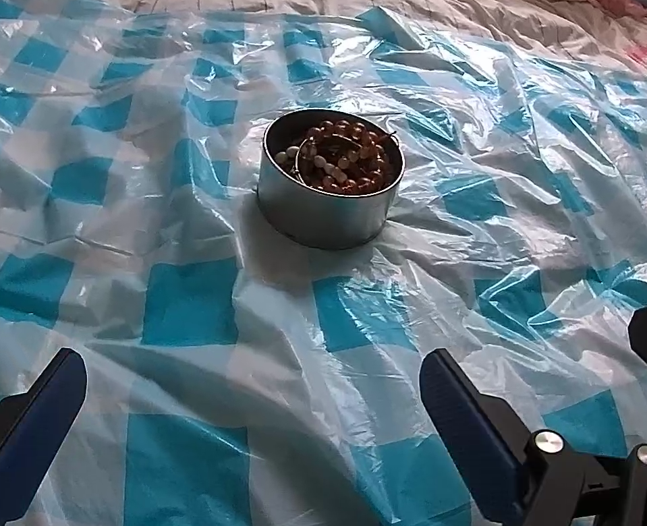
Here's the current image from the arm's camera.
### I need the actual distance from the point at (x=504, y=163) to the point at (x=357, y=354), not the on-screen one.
25.1 cm

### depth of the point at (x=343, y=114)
30.3 cm

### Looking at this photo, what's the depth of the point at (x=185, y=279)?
22.9 cm

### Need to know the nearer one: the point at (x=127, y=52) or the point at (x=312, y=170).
the point at (x=312, y=170)

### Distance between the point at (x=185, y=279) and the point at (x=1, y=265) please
12.5 cm

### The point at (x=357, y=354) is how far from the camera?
21.1 cm

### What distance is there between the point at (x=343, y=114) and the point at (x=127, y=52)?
32.2 cm

